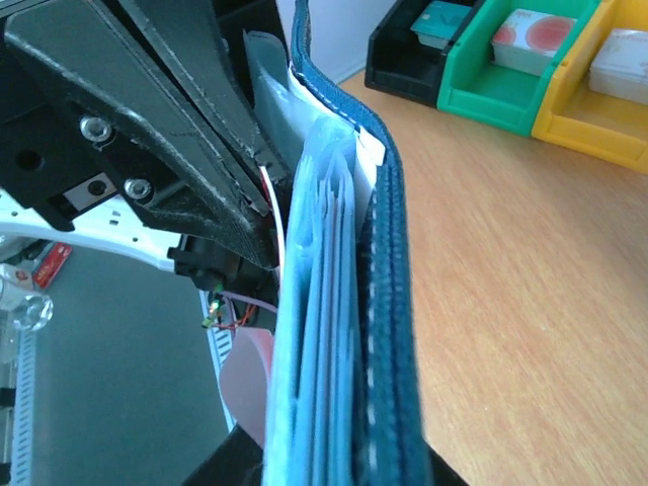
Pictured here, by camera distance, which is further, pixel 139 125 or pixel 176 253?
pixel 176 253

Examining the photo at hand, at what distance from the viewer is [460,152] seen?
507mm

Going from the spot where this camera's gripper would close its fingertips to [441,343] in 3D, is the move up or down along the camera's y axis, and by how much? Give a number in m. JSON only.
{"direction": "down", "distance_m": 0.078}

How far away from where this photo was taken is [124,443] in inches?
20.96

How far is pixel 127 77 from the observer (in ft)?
0.265

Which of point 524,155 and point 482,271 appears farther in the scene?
point 524,155

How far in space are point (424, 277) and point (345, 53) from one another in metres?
0.424

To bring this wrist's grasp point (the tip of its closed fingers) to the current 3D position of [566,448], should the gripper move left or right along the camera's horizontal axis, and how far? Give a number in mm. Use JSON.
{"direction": "right", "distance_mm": 219}

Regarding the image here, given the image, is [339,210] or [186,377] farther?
[186,377]

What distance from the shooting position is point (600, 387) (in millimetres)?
358

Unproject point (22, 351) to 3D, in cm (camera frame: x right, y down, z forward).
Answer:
(-51.7, 19.4, 68.2)

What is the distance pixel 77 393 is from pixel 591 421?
0.664m

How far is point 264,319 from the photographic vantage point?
20.00 inches

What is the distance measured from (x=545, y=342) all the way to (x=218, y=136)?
0.409 m

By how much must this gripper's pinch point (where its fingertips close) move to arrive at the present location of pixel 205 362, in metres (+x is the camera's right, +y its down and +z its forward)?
(-0.156, 0.131, 0.437)

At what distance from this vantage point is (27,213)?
376mm

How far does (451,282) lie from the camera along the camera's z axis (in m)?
0.448

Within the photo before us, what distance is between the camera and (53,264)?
0.734m

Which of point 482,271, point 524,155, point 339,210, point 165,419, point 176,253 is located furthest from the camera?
point 165,419

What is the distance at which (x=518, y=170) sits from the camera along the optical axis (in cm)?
46.8

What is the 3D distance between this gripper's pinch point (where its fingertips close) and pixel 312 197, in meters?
0.049

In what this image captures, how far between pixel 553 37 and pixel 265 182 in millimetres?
529

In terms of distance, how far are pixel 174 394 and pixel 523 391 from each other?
1.396 ft

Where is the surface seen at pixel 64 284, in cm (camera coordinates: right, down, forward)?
(-46.2, 7.9, 70.9)

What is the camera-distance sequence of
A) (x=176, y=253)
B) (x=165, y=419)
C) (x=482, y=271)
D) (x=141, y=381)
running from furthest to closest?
(x=141, y=381)
(x=165, y=419)
(x=482, y=271)
(x=176, y=253)

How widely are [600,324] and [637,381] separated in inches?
2.12

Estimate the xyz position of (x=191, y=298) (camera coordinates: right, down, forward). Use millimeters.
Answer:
(-190, 85, 584)
